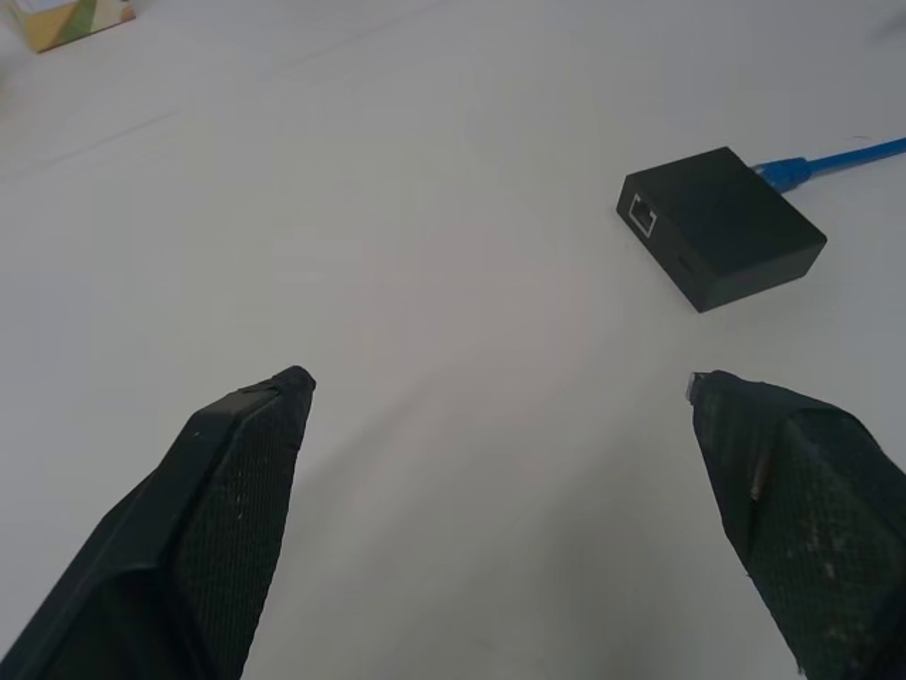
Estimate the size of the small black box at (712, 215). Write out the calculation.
Physical size ≈ 6.0 cm
Edges: (670, 164), (772, 287)
Apparent size = √((772 − 670)² + (287 − 164)²) = 160 px
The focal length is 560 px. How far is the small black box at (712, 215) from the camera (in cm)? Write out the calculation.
Depth = focal length × physical size ÷ apparent size = 560 × 6.0 ÷ 160 = 21.0 cm
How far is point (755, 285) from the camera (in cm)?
19.4
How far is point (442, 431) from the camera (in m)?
0.167
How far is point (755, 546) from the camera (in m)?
0.078
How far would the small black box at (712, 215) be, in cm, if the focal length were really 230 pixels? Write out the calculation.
Depth = focal length × physical size ÷ apparent size = 230 × 6.0 ÷ 160 = 8.6 cm
